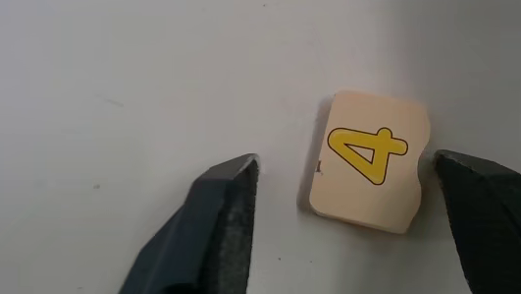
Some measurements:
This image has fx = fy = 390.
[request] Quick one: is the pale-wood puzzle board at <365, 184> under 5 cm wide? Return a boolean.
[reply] true
